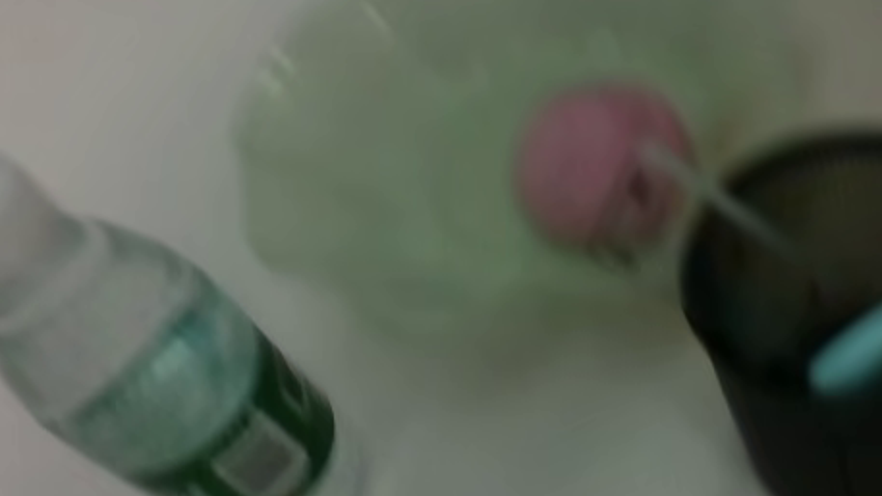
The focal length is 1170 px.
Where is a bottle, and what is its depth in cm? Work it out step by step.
Location: (136, 358)
Endpoints: (54, 435), (175, 254)
Span in pixels = sqrt((175 - 54)^2 + (435 - 254)^2) = 218 px
Actual span: about 5.9 cm
Depth = focal length * actual span / span in pixels = 1170 * 5.9 / 218 = 31.7 cm
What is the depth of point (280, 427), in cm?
35.6
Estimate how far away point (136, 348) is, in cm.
31.3
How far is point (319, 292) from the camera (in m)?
0.470
